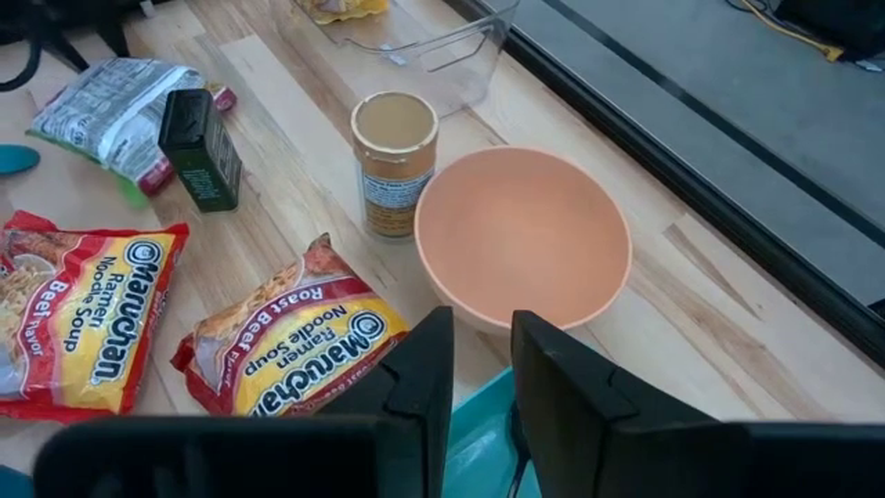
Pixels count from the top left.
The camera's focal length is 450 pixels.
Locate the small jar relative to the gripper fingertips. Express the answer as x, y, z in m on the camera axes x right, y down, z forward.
(-0.043, -0.105, 0.196)
